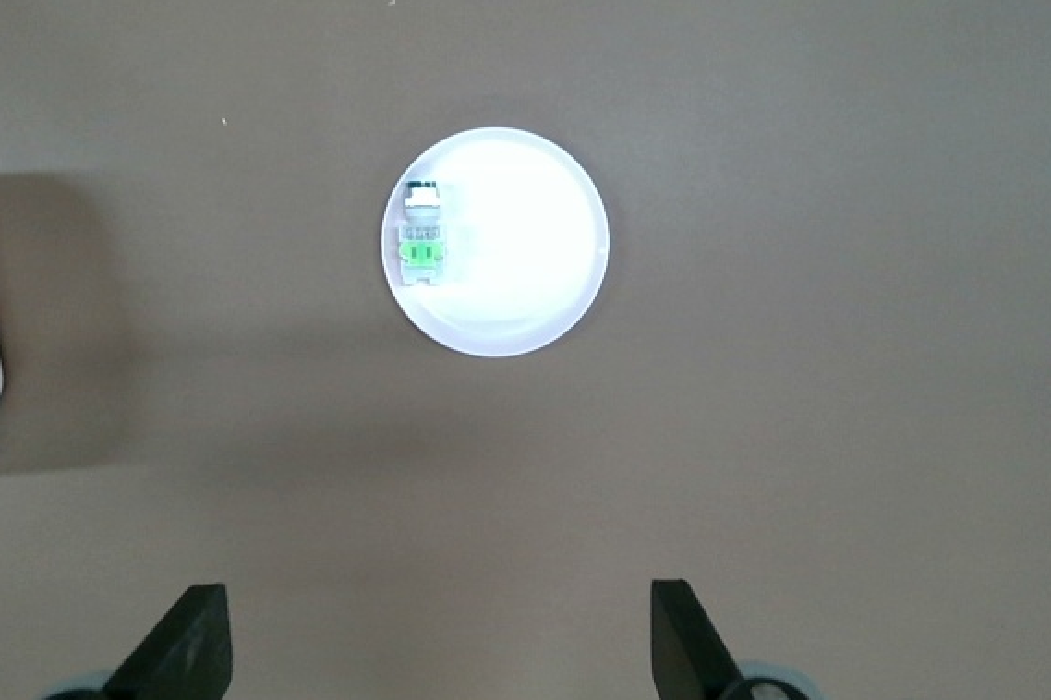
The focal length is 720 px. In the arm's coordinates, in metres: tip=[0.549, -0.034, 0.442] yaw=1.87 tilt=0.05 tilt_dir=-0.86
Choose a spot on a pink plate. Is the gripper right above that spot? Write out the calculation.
Pink plate: pixel (521, 248)
Spot straight below the gripper: (492, 336)
Offset right in the image ≈ 0.025 m
Offset up in the image ≈ 0.072 m
Image right, in the arm's axes = (cos(yaw), sin(yaw)) = (cos(1.87), sin(1.87)) = (-0.295, 0.956)
Image up, in the arm's axes = (-sin(yaw), cos(yaw)) = (-0.956, -0.295)
Move = offset right * image right + offset up * image up = 0.025 * (-0.295, 0.956) + 0.072 * (-0.956, -0.295) = (-0.076, 0.003) m
New position = tip + move = (0.549, -0.034) + (-0.076, 0.003) = (0.473, -0.031) m
Length of the move = sqrt((-0.076)^2 + 0.003^2) = 0.076 m
Lined up (within 0.02 m)? 0.076 >= 0.02, so no
